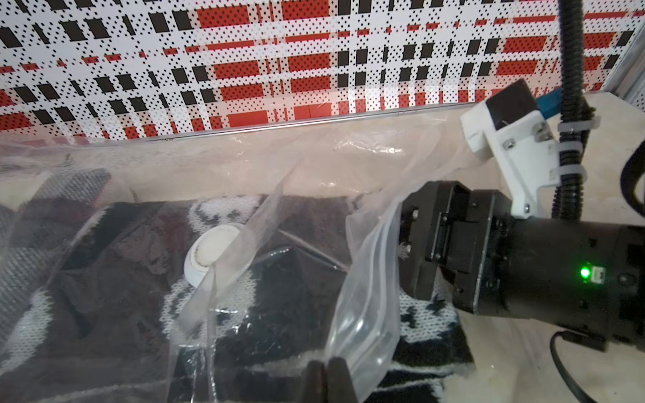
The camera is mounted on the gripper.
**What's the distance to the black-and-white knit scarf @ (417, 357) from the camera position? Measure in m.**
Close to 0.192 m.

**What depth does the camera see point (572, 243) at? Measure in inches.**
5.5 in.

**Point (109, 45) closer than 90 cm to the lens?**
yes

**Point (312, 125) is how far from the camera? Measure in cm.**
About 46.6 cm.

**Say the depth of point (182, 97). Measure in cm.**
It's 47.0 cm away.

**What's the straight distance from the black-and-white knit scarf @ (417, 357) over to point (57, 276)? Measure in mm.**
About 288 mm.

